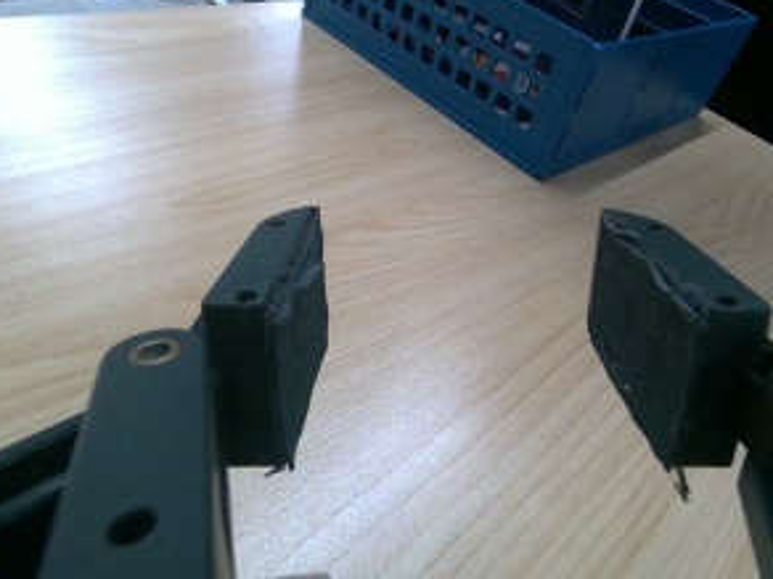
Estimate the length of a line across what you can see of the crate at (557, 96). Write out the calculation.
True size ~ 30.6 cm
Edges: (341, 38), (710, 92)
Size in pixels = sqrt((710 - 341)**2 + (92 - 38)**2) = 373 px
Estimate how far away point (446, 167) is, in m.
0.346
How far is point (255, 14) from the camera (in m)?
0.444
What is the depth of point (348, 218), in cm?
28.8
